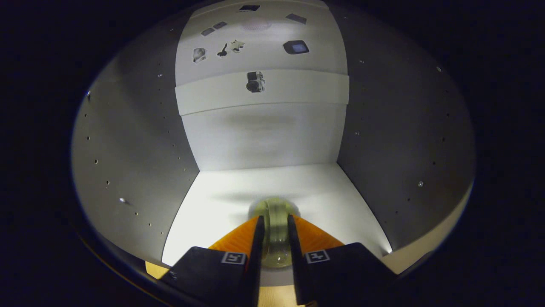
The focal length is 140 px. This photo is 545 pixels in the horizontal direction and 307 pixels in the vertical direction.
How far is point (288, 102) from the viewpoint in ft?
0.78

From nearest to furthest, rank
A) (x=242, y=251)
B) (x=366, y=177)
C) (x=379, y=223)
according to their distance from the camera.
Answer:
(x=242, y=251)
(x=379, y=223)
(x=366, y=177)

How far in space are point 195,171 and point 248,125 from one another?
0.17 meters

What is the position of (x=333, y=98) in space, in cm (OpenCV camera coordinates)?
(11.3, -13.7, 23.6)

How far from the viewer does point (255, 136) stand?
272 mm

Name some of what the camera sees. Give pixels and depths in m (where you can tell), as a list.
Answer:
- white cabinet floor (238, 192): 0.249 m
- grey side wall (132, 140)
- pale yellow-green tint (274, 226)
- white back panel (262, 136): 0.274 m
- white shelf (298, 89): 0.226 m

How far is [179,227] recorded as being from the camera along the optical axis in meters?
0.16

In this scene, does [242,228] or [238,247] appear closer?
[238,247]

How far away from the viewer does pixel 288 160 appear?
0.31 m

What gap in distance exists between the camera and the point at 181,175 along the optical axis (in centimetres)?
22.7

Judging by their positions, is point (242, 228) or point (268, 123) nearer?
point (242, 228)

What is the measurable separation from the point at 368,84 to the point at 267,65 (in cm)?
17.9

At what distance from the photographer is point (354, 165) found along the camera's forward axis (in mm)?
250

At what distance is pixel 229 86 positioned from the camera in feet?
0.69

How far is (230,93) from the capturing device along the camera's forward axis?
219 millimetres

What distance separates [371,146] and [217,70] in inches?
12.17

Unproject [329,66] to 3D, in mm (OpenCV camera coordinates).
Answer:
(103, -204, 198)

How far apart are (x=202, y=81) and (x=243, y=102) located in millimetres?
100
